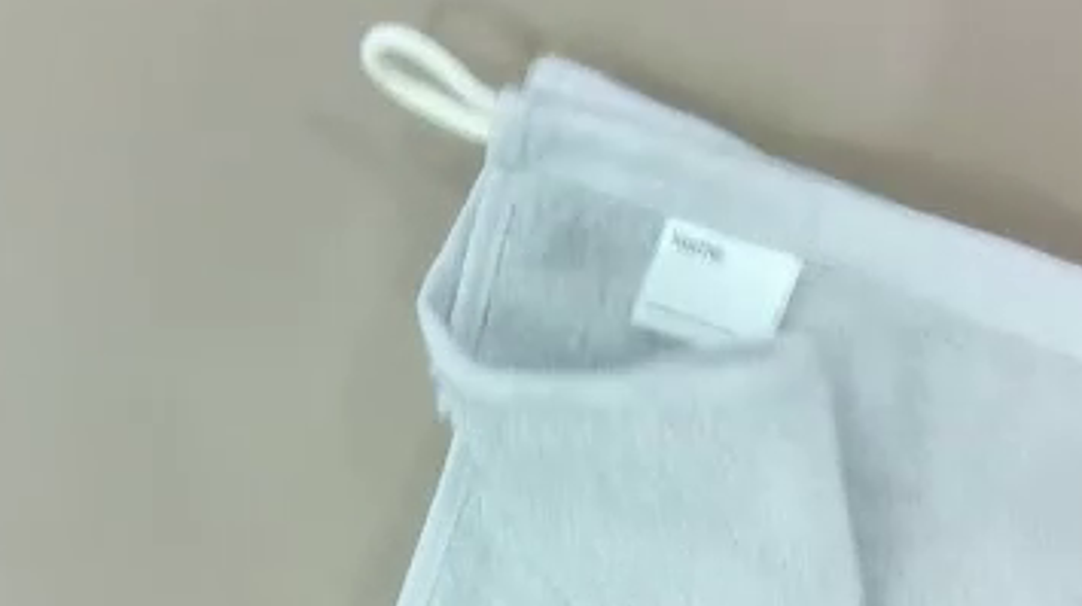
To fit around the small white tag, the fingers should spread 3.0 centimeters.
